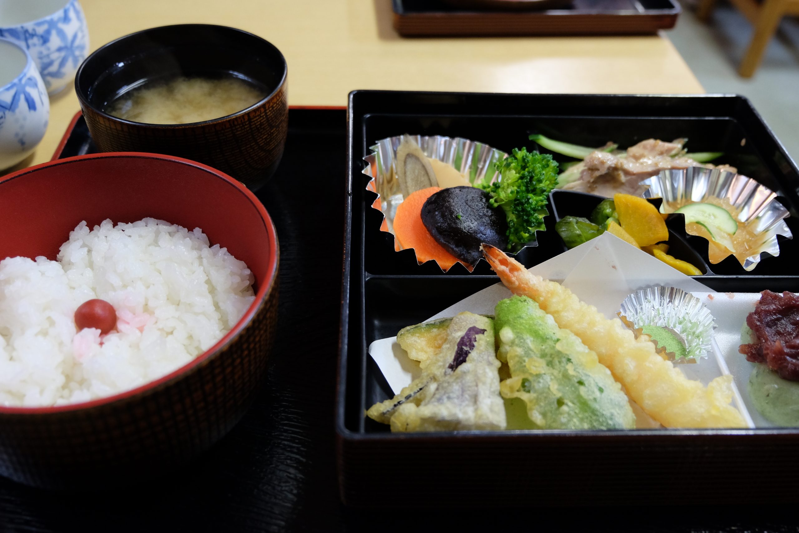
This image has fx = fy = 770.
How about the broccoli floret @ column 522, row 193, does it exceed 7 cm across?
No.

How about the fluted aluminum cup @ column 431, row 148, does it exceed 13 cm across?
No.

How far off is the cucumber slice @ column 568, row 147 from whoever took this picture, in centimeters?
It's 43.5 cm away.

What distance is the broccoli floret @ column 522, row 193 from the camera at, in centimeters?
Approximately 36.3 cm.

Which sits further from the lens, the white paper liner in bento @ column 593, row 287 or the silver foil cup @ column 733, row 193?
The silver foil cup is further.

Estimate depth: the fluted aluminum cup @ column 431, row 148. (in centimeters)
Depth: 43.0 cm.

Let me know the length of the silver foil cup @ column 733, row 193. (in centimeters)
Approximately 8.0 cm.

